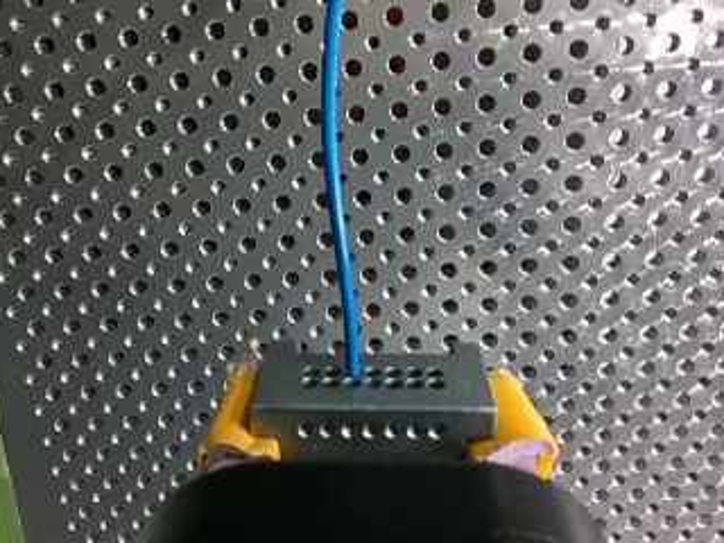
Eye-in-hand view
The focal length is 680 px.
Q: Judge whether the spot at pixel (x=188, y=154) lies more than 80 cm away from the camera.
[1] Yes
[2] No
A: 2
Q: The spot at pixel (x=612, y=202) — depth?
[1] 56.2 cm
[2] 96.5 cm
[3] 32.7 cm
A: 3
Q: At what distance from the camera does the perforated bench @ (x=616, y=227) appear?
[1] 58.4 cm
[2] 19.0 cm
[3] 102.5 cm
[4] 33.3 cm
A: 4
